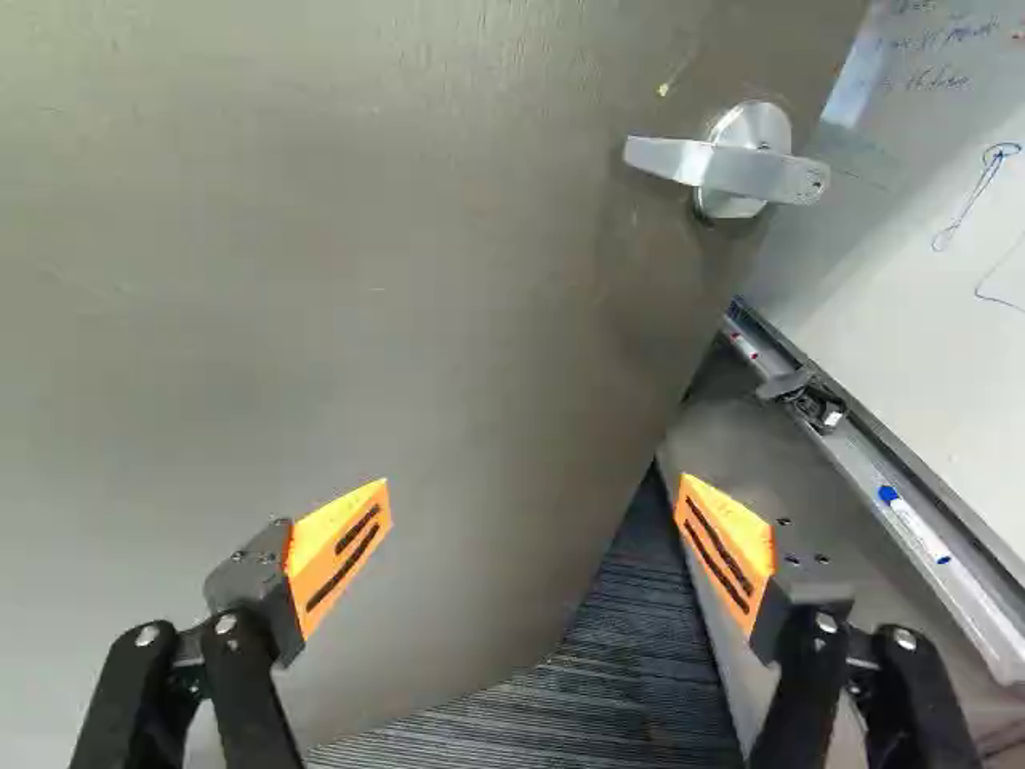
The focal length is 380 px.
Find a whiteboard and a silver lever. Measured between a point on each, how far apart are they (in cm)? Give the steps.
Whiteboard: at (894, 279), depth ~ 61.6 cm
Silver lever: at (745, 169), depth ~ 24.3 cm
Difference in the image plane ~ 46.9 cm
Depth difference = 61.6 - 24.3 = 37.3 cm
Straight-line distance = sqrt(difference in the image plane**2 + depth difference**2) = sqrt(46.9**2 + 37.3**2) = 59.9 cm
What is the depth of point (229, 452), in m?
0.30
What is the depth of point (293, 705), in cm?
57.9
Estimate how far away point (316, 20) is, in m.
0.18
